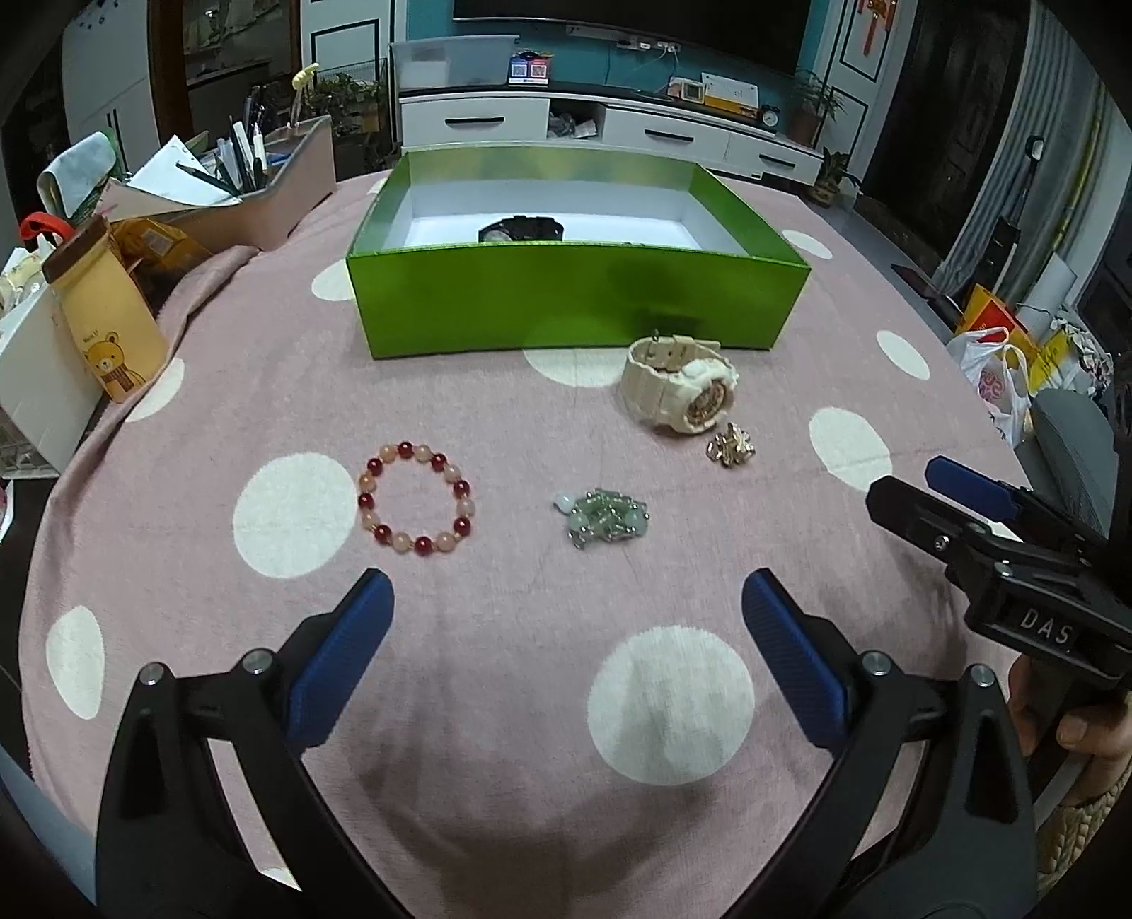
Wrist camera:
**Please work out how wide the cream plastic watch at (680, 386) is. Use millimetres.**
I'd estimate 61 mm.

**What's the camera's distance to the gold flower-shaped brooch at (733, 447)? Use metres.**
The camera is 0.216 m from the gold flower-shaped brooch at (733, 447).

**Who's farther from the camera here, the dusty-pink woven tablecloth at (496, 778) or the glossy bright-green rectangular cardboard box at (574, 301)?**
I'd go with the glossy bright-green rectangular cardboard box.

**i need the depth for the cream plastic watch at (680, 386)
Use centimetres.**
Around 20.5 cm.

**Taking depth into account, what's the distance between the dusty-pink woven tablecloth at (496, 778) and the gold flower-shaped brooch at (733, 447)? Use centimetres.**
Best guess: 19.1 cm.

